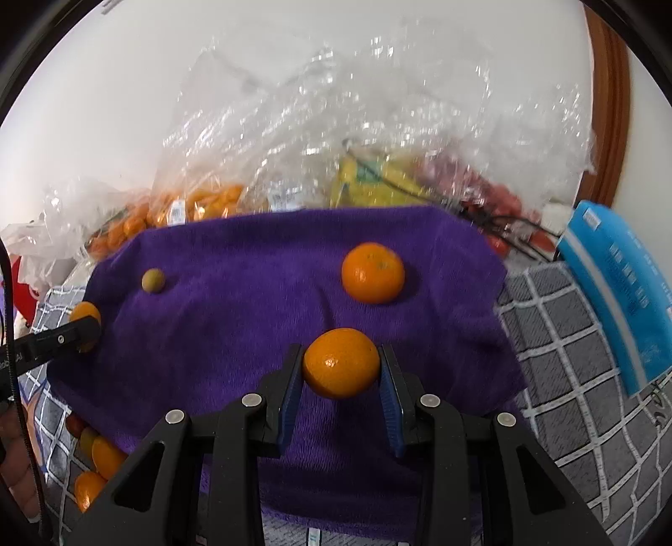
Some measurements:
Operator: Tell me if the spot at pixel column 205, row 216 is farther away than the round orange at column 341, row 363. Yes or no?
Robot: Yes
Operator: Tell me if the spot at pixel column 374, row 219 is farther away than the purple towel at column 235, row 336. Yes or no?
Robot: Yes
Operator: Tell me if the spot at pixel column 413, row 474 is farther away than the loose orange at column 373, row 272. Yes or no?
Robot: No
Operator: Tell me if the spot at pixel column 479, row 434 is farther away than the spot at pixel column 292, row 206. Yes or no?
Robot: No
